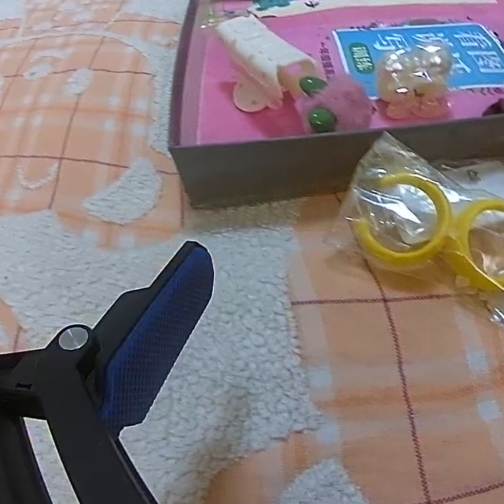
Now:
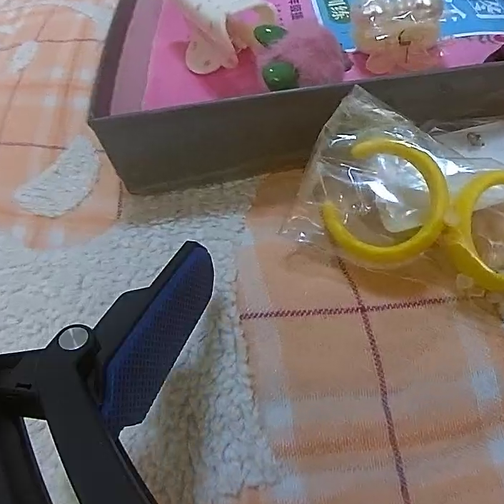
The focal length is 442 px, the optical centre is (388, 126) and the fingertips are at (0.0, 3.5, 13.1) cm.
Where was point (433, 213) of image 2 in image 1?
[439, 230]
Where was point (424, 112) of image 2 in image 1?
[435, 153]
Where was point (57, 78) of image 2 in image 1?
[115, 105]
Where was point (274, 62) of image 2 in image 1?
[316, 109]
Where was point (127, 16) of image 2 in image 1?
[184, 58]
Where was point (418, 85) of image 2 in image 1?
[432, 132]
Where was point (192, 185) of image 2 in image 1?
[246, 203]
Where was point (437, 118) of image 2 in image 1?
[445, 158]
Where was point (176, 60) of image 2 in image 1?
[224, 98]
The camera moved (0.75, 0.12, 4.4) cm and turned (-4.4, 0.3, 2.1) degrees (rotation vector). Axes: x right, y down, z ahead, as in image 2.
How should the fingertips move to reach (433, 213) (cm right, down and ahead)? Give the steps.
In image 1: (439, 230)
Lens distortion: small
With the camera's turn undone = (439, 230) rotated by (4.4, -0.3, -2.1) degrees = (439, 193)
Parallax in y = 193 - 213 = -20 px
Pixels from centre = 193 - 126 = 67 px
Depth = (focal length * move down - pixels from centre * move ahead) / parallax = (442 * 0.12 - 67 * 4.4) / (-20) = (53.04 - 294.8) / (-20) = -241.76 / (-20) = 12.1 cm
Right of the camera = (x - centre x) * depth / focal length = (433 - 388) * 12.1 / 442 = 1.2 cm
Down from the camera = (y - centre y) * depth / focal length = (213 - 126) * 12.1 / 442 = 2.4 cm
Offset = (right, down, depth) - fingertips = (1.2, 2.4, 12.1) - (0.0, 3.5, 13.1) = (1.2, -1.1, -1.0) cm
Between the fingers? maybe
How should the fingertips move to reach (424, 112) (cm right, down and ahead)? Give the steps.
In image 1: (435, 153)
Lens distortion: small
With the camera's turn undone = (435, 153) rotated by (4.4, -0.3, -2.1) degrees = (433, 117)
Parallax in x = 433 - 424 = 9 px, too small to triangulate
Estimated depth: about 16.0 cm
Right of the camera = (x - centre x) * depth / focal length = (424 - 388) * 16.0 / 442 = 1.3 cm
Down from the camera = (y - centre y) * depth / focal length = (112 - 126) * 16.0 / 442 = -0.5 cm
Offset = (right, down, depth) - fingertips = (1.3, -0.5, 16.0) - (0.0, 3.5, 13.1) = (1.3, -4.0, 2.9) cm
Between the fingers? no
